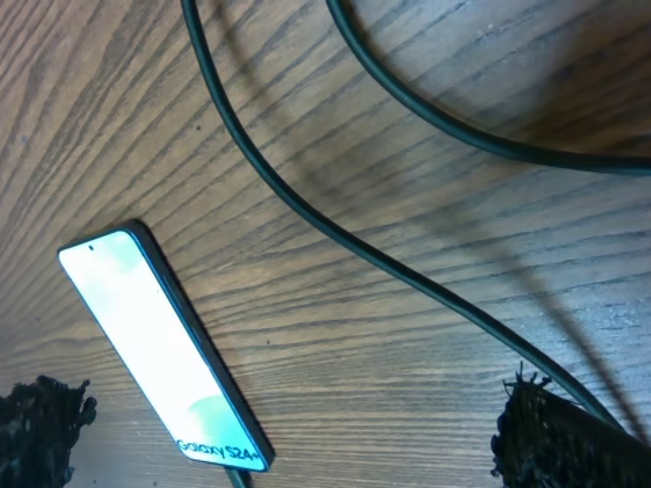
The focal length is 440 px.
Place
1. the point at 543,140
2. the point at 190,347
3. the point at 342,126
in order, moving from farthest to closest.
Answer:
the point at 190,347 > the point at 342,126 > the point at 543,140

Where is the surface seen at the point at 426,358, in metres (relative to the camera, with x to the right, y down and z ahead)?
(0.040, 0.046, 0.178)

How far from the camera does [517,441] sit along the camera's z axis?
0.09m

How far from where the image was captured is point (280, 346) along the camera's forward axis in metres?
0.21

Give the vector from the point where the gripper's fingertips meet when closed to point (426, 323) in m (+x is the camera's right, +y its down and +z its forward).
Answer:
(0.045, -0.004, 0.076)

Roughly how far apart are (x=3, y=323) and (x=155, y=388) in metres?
0.17

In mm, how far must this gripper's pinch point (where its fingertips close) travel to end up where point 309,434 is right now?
152

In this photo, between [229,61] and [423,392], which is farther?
[423,392]

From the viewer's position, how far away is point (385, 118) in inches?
5.51

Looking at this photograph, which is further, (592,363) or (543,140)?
(592,363)

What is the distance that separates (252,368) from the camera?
0.23 metres

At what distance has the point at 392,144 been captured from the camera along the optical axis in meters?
0.14

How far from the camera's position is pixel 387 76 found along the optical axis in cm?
13.0

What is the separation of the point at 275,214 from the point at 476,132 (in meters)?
0.08

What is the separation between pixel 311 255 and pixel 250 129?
0.178 ft

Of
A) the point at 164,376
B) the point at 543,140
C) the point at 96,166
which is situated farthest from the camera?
the point at 164,376

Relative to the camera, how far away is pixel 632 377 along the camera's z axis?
0.486 ft

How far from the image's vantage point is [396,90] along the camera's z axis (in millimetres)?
130

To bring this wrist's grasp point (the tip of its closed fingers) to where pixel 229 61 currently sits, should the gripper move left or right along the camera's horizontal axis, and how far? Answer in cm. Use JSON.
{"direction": "left", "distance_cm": 2.6}

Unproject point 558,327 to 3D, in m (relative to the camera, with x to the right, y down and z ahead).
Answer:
(0.076, 0.028, 0.150)

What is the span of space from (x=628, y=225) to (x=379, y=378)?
110mm

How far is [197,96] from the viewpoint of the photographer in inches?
6.41

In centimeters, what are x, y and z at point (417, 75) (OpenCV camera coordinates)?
(2.6, -4.9, 13.0)

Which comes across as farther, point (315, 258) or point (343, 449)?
point (343, 449)

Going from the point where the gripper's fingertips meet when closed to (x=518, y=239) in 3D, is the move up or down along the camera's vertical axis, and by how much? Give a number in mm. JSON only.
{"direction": "up", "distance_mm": 36}

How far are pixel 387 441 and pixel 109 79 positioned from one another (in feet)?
0.67

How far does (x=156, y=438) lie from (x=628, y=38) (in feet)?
1.10
